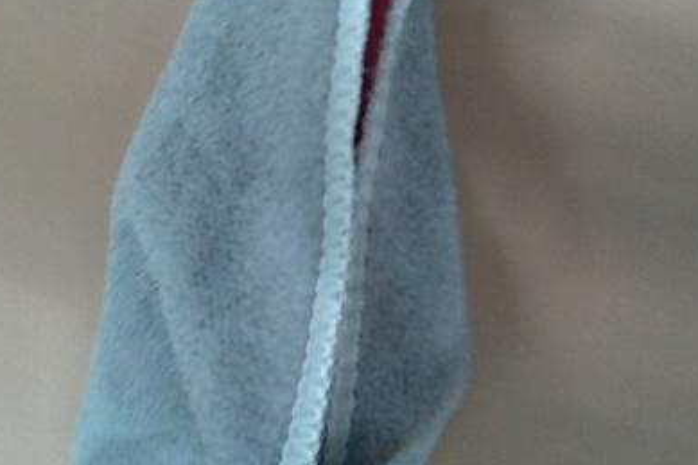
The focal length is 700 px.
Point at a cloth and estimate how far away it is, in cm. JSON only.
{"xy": [282, 354], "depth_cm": 12.4}
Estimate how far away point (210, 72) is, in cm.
14.5
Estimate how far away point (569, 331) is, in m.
0.160
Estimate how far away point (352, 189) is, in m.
0.130
